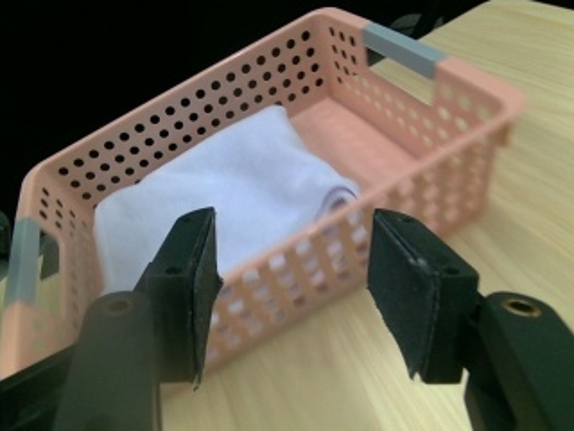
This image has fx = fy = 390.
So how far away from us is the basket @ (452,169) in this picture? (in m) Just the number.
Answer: 0.208
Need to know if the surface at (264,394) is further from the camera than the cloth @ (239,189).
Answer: no
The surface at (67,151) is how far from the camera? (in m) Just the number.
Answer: 0.313
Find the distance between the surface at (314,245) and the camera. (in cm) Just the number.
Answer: 19.9
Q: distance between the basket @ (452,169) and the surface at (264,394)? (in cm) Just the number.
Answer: 16.0
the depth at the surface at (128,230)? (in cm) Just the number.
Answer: 29.2
